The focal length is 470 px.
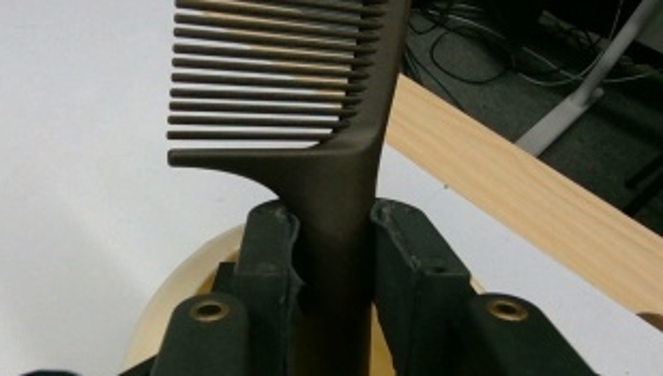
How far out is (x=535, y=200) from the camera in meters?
0.319

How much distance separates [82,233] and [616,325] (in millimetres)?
270

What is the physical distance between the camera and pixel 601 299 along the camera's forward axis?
24.9 centimetres

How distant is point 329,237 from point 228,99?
3.5 cm

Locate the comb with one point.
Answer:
(290, 71)

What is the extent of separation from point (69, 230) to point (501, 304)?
216 millimetres

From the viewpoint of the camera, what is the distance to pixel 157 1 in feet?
1.215

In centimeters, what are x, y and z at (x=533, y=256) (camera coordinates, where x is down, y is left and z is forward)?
(3.8, -10.9, 26.2)

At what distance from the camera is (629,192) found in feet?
4.365

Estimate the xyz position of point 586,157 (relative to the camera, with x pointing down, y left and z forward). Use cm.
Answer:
(-8.4, -72.5, 139.6)

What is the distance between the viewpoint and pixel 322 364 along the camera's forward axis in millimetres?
100

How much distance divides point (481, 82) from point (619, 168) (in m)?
0.471

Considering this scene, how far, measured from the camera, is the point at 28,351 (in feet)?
0.594

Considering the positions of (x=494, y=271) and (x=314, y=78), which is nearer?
(x=314, y=78)

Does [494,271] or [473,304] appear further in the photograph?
[494,271]

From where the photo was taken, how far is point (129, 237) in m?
0.225

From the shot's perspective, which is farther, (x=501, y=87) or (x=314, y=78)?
(x=501, y=87)

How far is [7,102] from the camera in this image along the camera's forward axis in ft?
0.889
